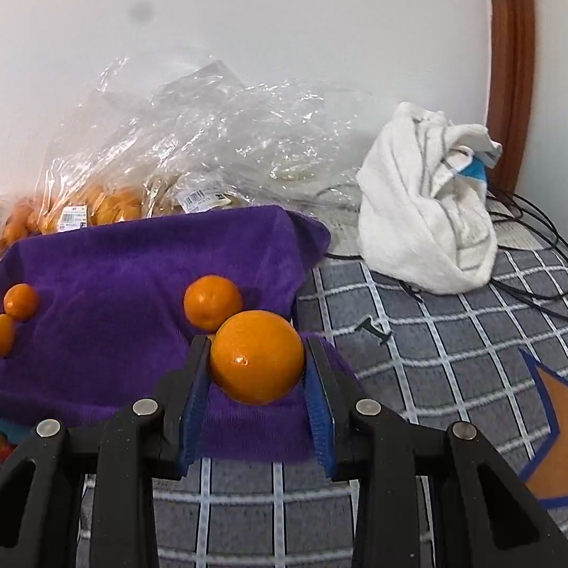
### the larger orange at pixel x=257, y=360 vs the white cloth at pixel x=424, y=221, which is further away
the white cloth

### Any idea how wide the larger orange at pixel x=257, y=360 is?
approx. 3.2 cm

